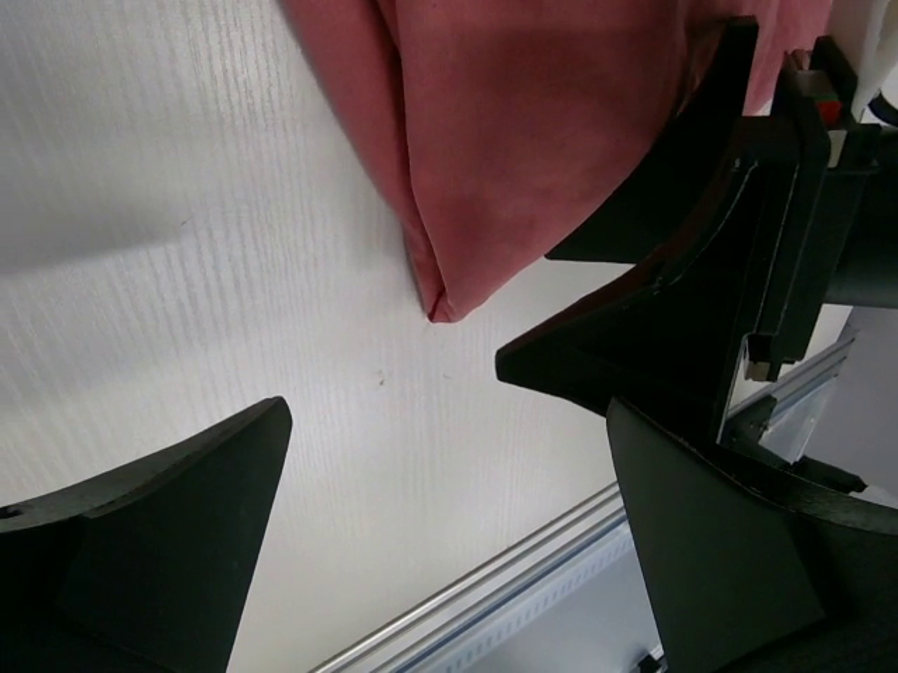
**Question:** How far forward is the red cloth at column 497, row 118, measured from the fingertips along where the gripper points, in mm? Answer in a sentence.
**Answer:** Ignoring sideways offset, the red cloth at column 497, row 118 is ahead of the fingertips along the approach axis by 111 mm.

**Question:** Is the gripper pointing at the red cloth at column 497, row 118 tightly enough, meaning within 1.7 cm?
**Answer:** No.

